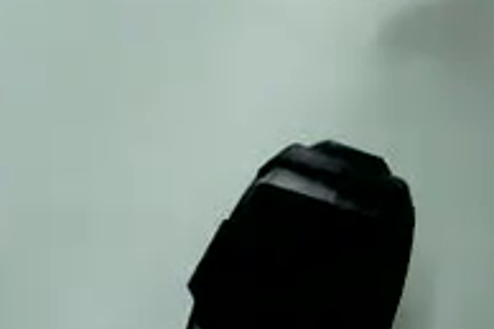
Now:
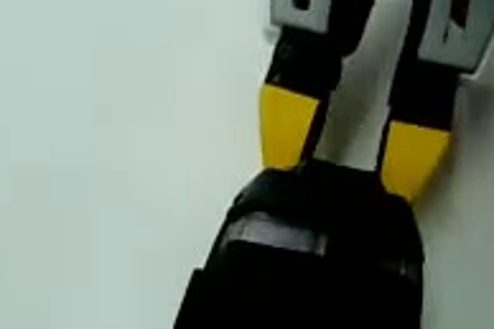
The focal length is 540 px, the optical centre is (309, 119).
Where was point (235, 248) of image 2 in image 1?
[264, 190]
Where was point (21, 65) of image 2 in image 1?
[84, 57]
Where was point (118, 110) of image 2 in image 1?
[168, 105]
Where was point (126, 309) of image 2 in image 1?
[154, 271]
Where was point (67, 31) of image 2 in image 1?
[128, 34]
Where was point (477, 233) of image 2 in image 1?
[480, 245]
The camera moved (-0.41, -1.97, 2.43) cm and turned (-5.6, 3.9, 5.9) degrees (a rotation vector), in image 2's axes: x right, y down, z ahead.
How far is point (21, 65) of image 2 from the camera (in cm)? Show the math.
Same point in image 1: (84, 57)
Lens distortion: too large to triangulate
Depth by eye ≈ 23.6 cm
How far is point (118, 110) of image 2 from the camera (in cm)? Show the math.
Same point in image 1: (168, 105)
Lens distortion: too large to triangulate
Depth by eye ≈ 22.4 cm
